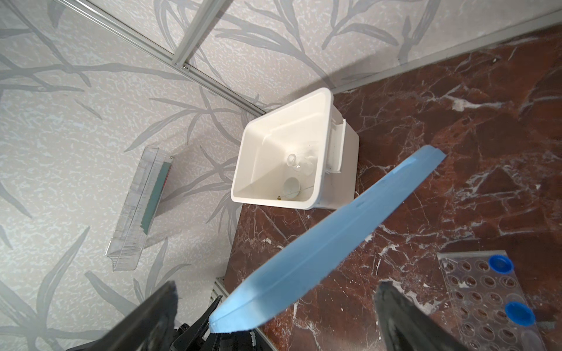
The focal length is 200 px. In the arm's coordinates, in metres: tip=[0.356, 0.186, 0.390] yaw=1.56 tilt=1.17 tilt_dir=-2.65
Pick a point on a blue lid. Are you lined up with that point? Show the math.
Blue lid: pixel (500, 263)
Where the gripper would land, going straight down: (305, 288)
Error right in the image ~ 0.072 m
Error up in the image ~ 0.016 m
Image right, in the arm's axes = (cos(yaw), sin(yaw)) = (cos(1.56), sin(1.56)) = (0.011, 1.000)
Image up, in the arm's axes = (-sin(yaw), cos(yaw)) = (-1.000, 0.011)
Move = error right * image right + error up * image up = 0.072 * (0.011, 1.000) + 0.016 * (-1.000, 0.011) = (-0.015, 0.072) m
Target = tip + move = (0.356, 0.186) + (-0.015, 0.072) = (0.341, 0.258) m
Length of the move = sqrt((-0.015)**2 + 0.072**2) = 0.074 m
Lined up (within 0.02 m)? 0.074 >= 0.02, so no
